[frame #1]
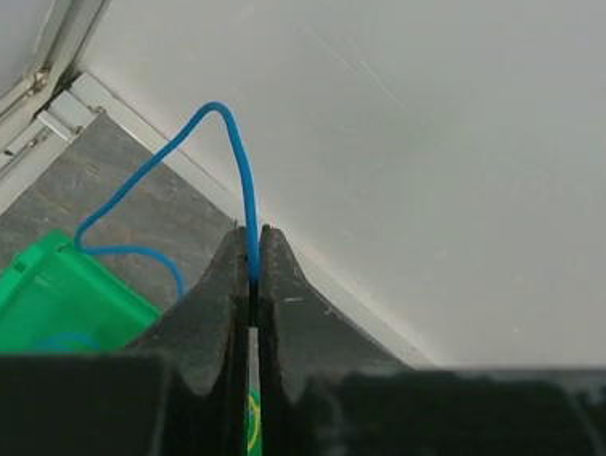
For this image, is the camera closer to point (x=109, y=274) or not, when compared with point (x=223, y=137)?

yes

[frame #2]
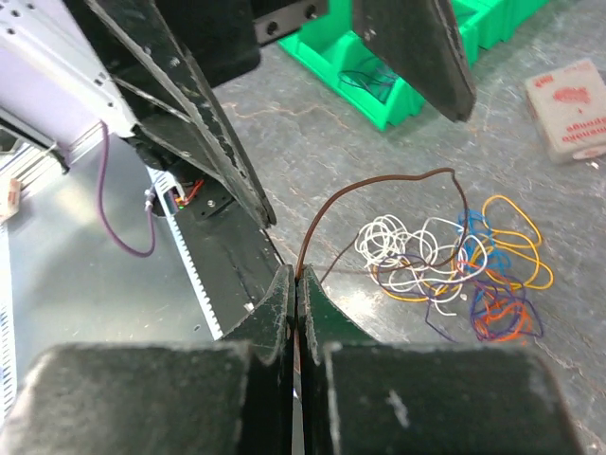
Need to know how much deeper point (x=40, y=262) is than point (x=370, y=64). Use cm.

~13.6 cm

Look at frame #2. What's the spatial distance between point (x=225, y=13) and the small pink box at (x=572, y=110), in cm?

~42.1 cm

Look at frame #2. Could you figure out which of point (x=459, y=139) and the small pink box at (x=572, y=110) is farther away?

point (x=459, y=139)

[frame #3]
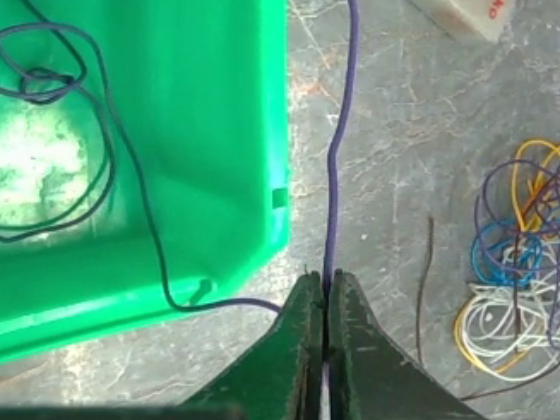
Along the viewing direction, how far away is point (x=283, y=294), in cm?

~12.8 cm

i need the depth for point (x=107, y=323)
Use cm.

~23.9 cm

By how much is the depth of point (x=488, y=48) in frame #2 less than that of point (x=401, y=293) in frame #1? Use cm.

11.1 cm

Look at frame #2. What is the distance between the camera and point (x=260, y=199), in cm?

~11.4 cm

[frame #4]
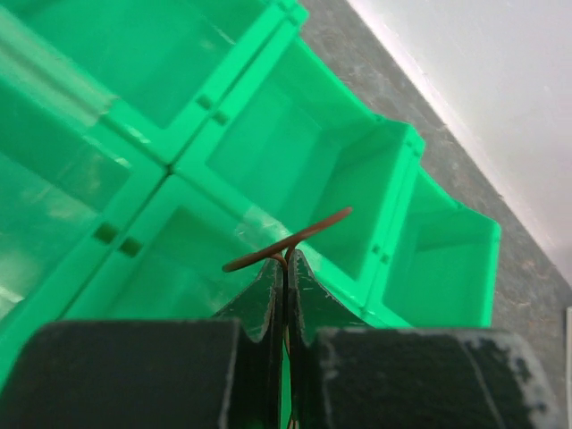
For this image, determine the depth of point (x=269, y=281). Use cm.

~10.8 cm

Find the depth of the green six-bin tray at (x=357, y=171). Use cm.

~26.7 cm

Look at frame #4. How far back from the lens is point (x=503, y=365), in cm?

~3.1 cm

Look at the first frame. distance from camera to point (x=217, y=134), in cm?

~55.6 cm

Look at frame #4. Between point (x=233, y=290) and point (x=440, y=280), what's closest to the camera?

point (x=233, y=290)

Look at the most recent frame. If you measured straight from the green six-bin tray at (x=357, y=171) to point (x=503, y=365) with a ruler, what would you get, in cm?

~24.3 cm

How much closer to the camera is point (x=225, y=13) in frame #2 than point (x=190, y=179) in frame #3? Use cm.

11.5 cm

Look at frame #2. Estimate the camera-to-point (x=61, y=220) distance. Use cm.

~70.7 cm

